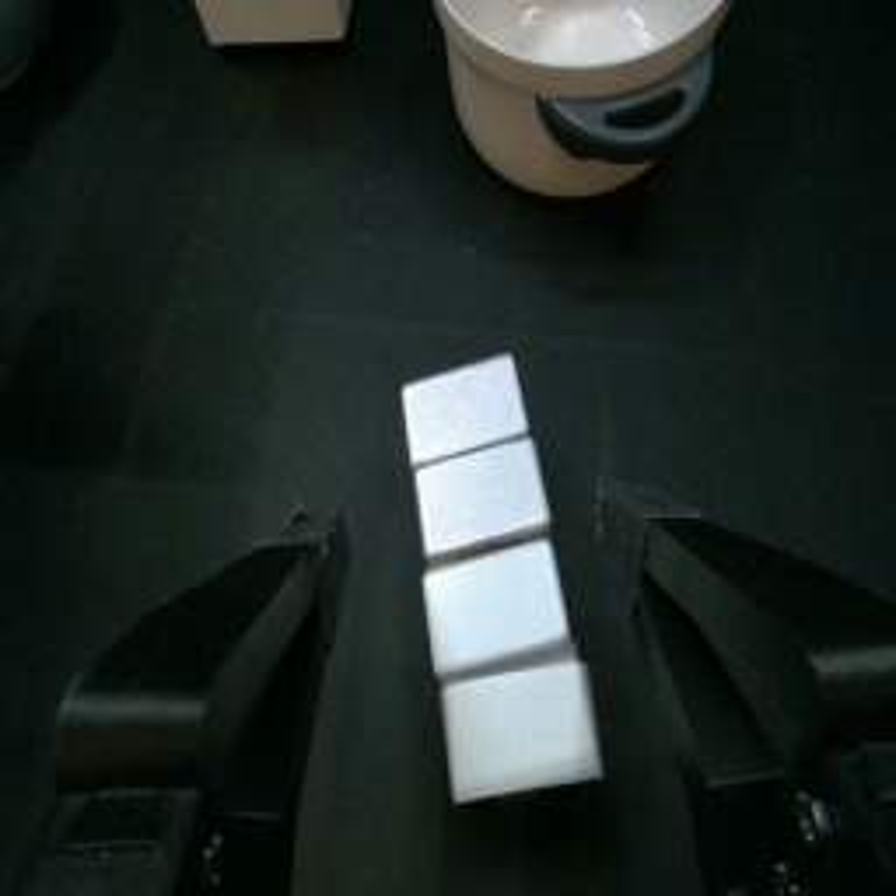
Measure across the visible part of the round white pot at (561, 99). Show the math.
Real span ~ 9.1 cm
Edges: (456, 98), (701, 98)
Span in the image = 701 - 456 = 245 px
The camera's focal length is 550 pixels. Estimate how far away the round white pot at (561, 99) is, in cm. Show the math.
Depth = focal length * real span / span in the image = 550 * 9.1 / 245 = 20.4 cm
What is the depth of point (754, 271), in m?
0.203
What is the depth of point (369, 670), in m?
0.174
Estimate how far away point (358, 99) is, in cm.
26.2
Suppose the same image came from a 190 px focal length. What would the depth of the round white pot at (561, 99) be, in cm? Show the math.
Depth = focal length * real span / span in the image = 190 * 9.1 / 245 = 7.1 cm
